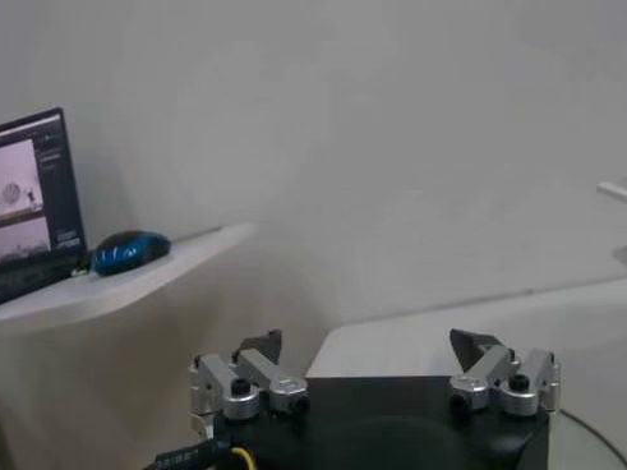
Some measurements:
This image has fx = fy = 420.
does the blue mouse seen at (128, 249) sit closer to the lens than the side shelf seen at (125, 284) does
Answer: No.
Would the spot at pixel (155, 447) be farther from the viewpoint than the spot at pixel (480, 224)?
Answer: Yes.
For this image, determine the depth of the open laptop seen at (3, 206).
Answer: 75.4 cm.
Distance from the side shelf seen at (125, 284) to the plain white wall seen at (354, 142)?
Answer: 42.7 cm.
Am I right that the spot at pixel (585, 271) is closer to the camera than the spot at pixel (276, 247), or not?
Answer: Yes.
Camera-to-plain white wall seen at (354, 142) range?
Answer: 67.4 cm.
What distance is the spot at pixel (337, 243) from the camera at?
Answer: 71.4 cm.
